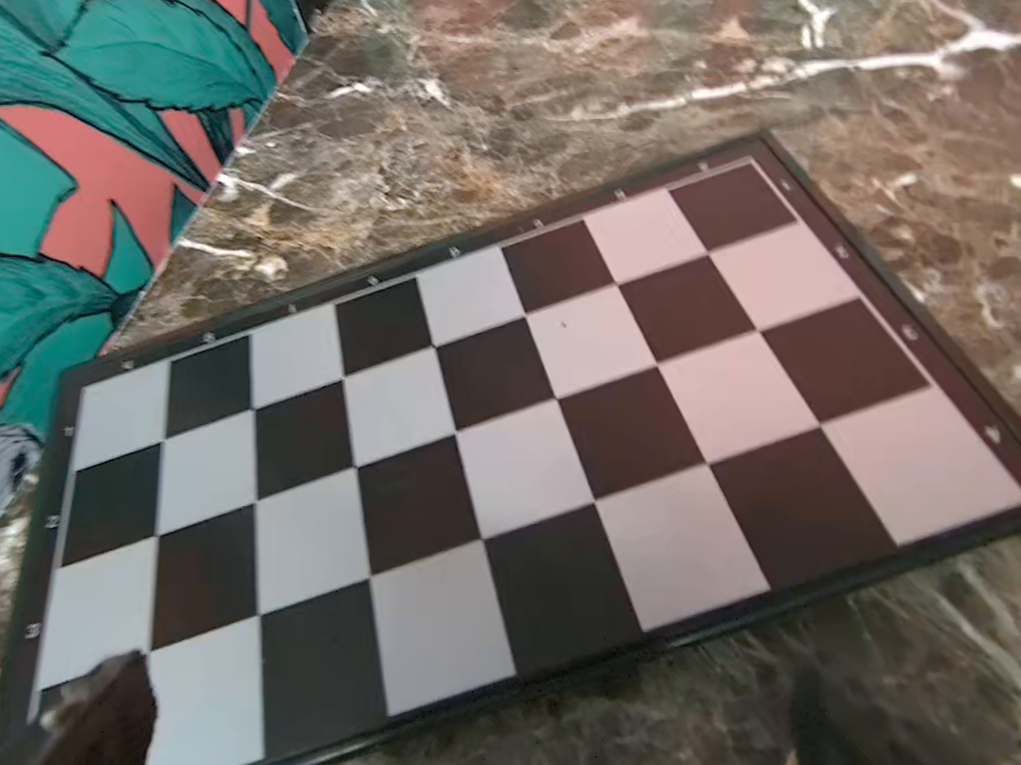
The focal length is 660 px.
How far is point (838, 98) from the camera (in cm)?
28.6
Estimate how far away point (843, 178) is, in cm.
25.9
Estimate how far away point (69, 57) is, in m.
0.32
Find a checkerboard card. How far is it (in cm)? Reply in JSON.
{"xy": [559, 443], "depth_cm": 18.7}
